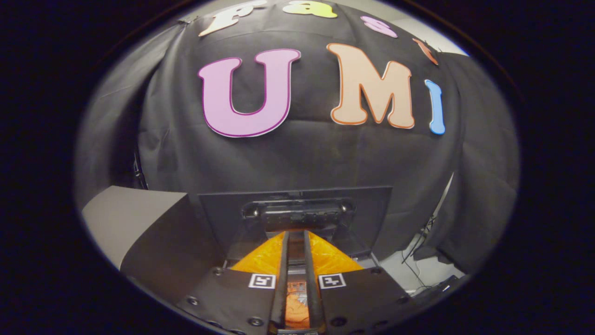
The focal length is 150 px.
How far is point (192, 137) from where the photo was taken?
376 millimetres

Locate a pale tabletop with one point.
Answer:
(125, 218)

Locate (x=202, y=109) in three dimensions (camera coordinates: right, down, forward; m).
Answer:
(-0.292, -0.219, 0.344)

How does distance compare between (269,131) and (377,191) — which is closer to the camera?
(377,191)

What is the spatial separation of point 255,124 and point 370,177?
1.277 ft

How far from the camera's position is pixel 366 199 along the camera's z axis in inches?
9.89

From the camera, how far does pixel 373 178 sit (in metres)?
0.460

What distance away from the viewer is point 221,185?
444 mm

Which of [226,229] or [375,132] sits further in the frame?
[375,132]

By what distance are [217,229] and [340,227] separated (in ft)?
0.798

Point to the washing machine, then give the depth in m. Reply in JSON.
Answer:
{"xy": [302, 216], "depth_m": 0.226}

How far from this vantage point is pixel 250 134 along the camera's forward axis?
379 millimetres

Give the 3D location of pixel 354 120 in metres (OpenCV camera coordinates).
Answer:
(0.143, -0.163, 0.368)

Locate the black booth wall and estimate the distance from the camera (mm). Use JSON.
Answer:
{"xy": [302, 157], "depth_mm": 415}

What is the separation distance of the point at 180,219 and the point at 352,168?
44.7 cm

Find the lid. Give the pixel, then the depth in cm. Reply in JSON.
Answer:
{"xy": [223, 218], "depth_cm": 24.1}

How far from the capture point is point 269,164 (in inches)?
16.51

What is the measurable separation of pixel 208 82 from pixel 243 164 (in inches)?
12.45

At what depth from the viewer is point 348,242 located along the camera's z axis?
291 millimetres

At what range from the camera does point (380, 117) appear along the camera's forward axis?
1.215 ft

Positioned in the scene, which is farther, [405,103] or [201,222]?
[405,103]

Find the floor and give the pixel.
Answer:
[418, 270]
